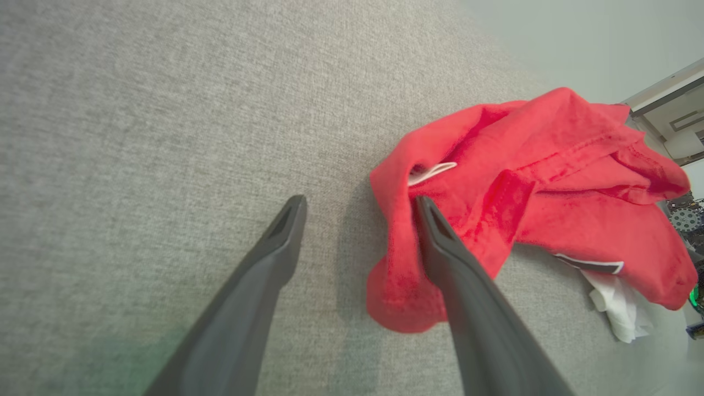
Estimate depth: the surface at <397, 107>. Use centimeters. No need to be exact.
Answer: The camera is 16 centimeters from the surface at <397, 107>.
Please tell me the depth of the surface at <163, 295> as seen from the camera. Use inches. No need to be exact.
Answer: It's roughly 3 inches from the lens.
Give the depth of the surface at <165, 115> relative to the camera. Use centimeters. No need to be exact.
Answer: Approximately 9 centimeters.
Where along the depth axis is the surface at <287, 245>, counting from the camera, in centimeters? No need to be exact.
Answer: 8 centimeters or so.
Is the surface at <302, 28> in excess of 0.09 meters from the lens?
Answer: Yes.
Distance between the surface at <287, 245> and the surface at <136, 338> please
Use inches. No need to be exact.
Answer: It comes to 2 inches.
